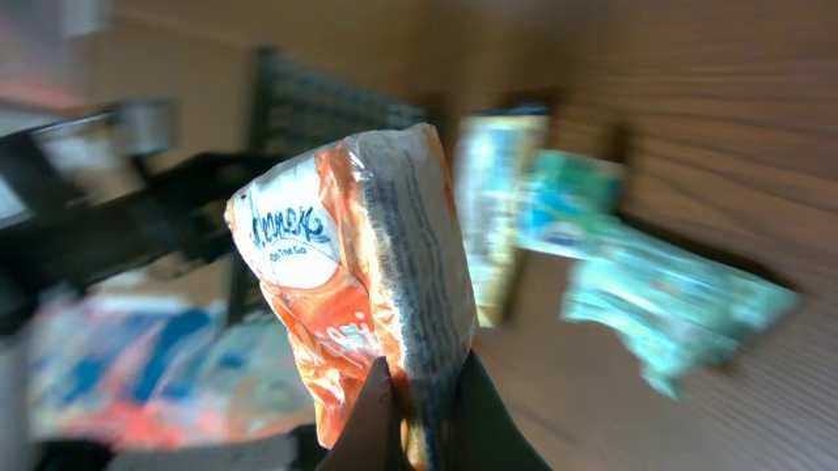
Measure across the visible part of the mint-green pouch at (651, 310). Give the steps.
Actual size ≈ 10.2 cm
Endpoints: (571, 278), (738, 346)
Size in pixels = √((738 − 571)² + (346 − 278)²) = 180 px
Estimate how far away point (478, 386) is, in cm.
7.6
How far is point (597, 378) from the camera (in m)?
0.304
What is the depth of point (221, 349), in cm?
104.2
